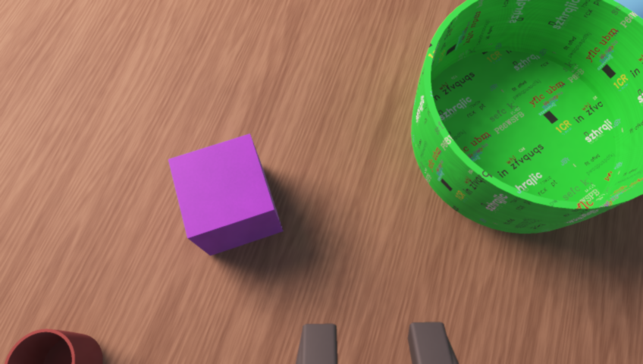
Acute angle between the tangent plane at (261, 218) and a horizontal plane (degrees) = 90°
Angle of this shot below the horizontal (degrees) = 70°
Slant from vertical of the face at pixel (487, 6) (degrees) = 1°
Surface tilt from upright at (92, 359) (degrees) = 3°
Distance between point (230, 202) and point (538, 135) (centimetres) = 17 cm
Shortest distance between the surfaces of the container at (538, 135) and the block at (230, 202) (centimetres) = 8 cm
